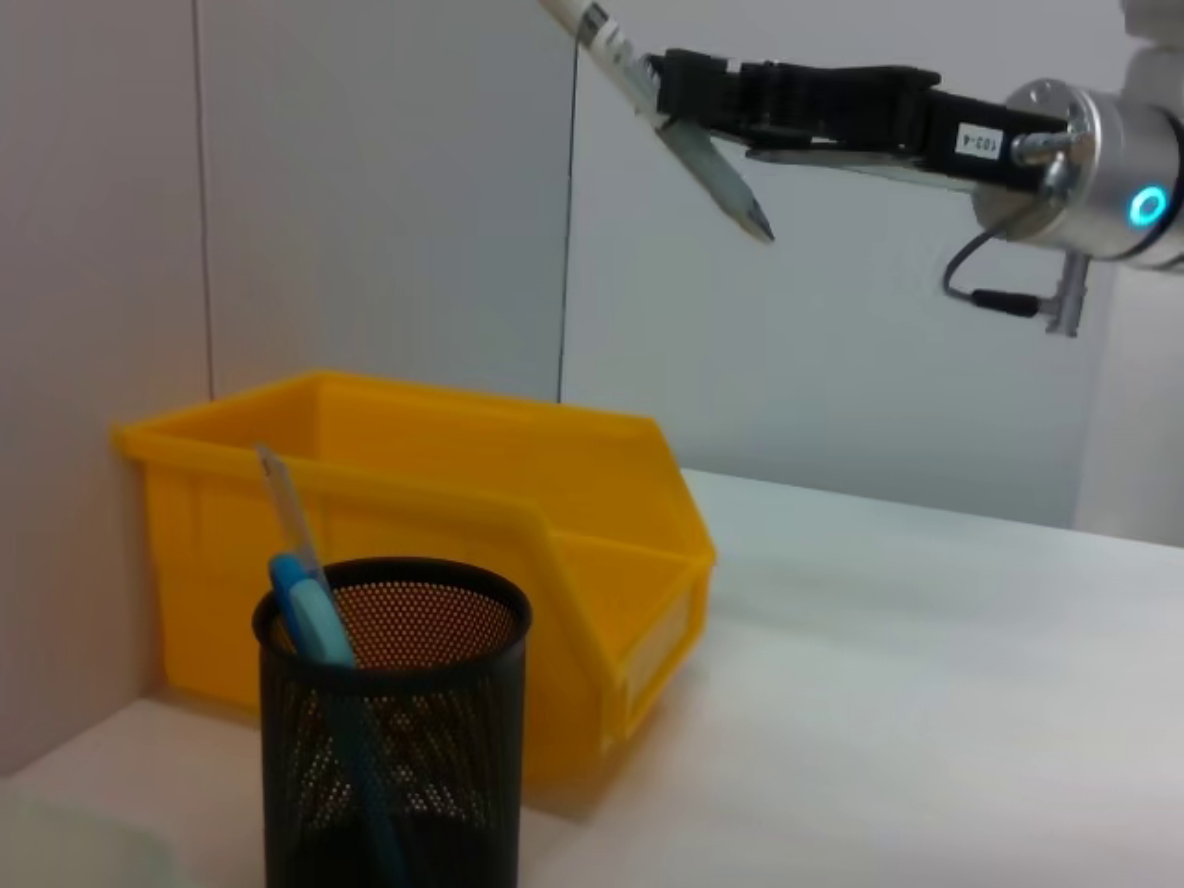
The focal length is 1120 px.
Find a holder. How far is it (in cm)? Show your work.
Location: (393, 724)
Opposite edges: (263, 723), (522, 723)
Size in pixels = 522 - 263 = 259 px
Real size ≈ 7.6 cm
Distance from the camera = focal length · real size / size in pixels = 1120 · 7.6 / 259 = 32.9 cm
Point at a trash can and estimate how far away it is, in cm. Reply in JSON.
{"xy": [428, 502], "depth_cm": 40.7}
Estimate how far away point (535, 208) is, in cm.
79.9
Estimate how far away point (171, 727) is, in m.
0.47
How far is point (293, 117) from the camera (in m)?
0.53
